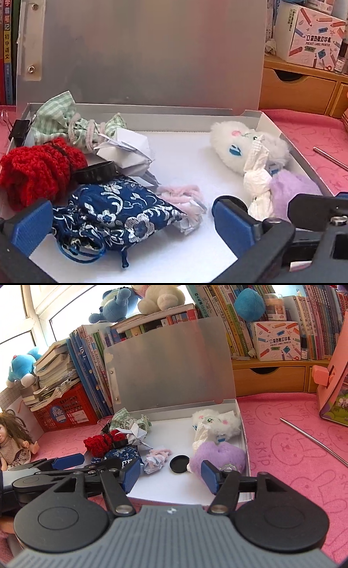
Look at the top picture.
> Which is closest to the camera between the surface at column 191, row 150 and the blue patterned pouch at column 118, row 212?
blue patterned pouch at column 118, row 212
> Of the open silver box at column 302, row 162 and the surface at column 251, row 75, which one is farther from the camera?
surface at column 251, row 75
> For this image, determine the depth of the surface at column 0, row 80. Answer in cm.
31.6
